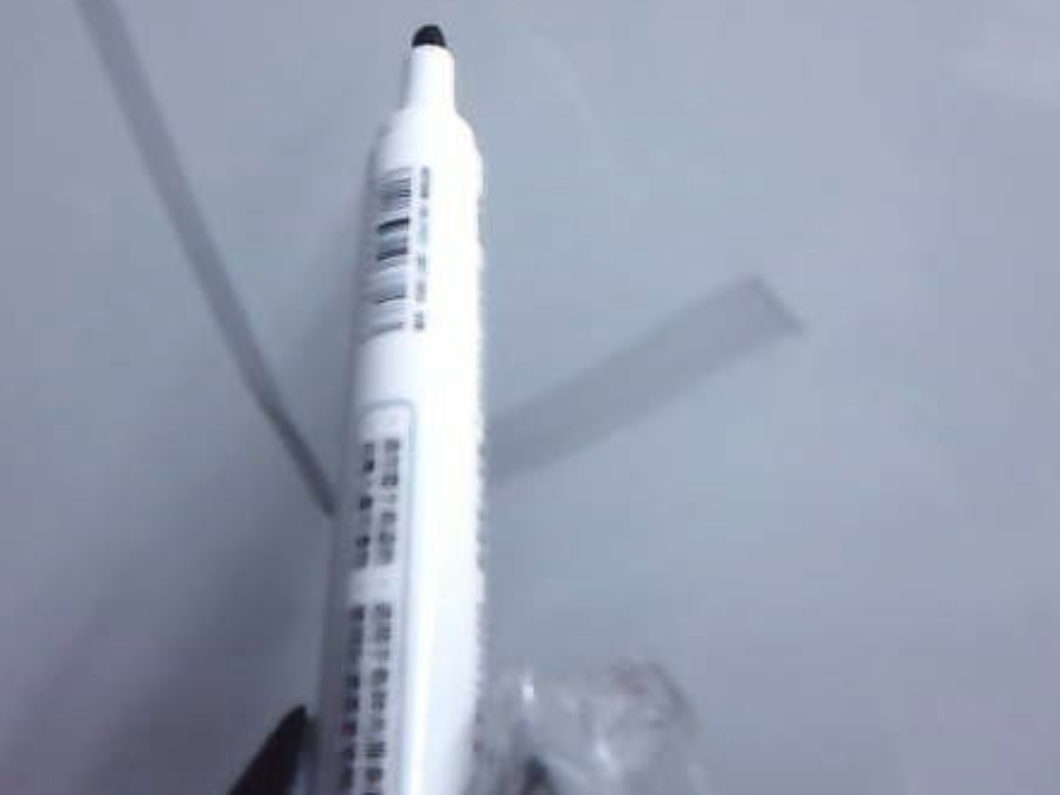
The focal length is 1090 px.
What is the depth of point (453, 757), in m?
0.096
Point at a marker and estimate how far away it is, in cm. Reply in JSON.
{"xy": [402, 668], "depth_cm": 9.5}
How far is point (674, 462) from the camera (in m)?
0.198
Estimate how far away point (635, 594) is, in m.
0.206
